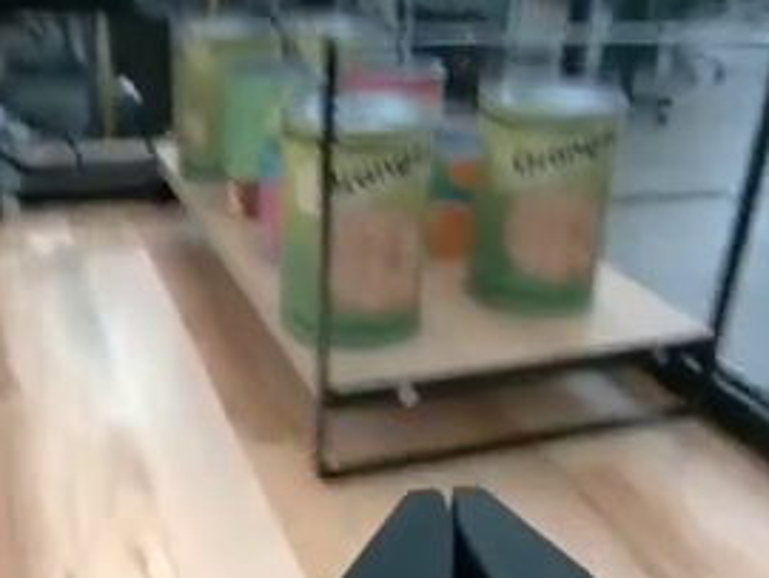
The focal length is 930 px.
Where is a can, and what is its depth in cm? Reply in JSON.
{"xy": [551, 118], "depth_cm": 41.4}
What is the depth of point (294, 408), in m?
0.455
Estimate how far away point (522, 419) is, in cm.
44.8
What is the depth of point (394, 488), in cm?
39.8
